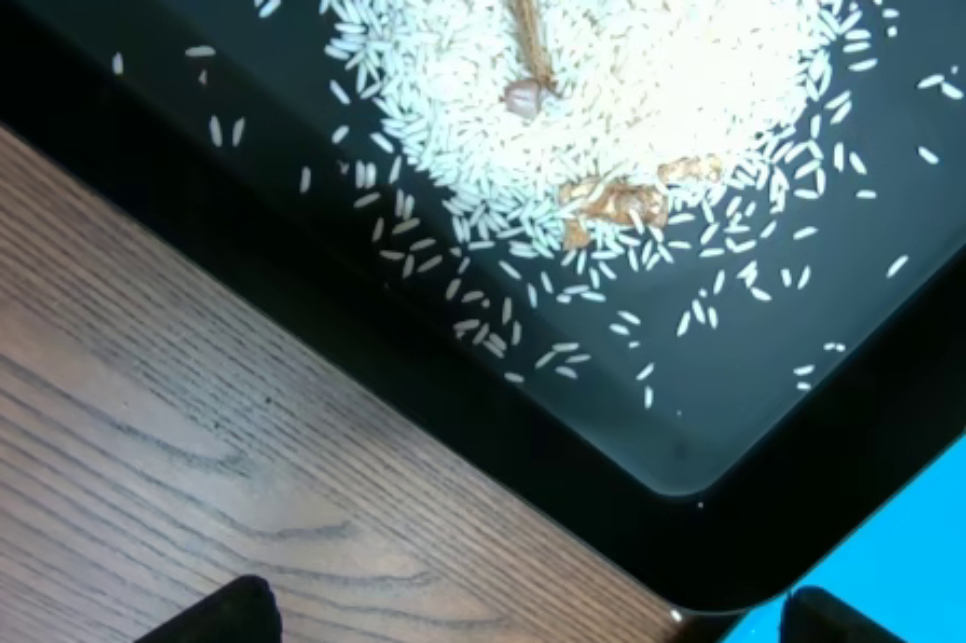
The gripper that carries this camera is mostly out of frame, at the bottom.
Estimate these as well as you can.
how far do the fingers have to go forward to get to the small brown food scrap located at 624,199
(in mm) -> 110 mm
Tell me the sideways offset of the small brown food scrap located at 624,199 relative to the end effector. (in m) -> 0.024 m right
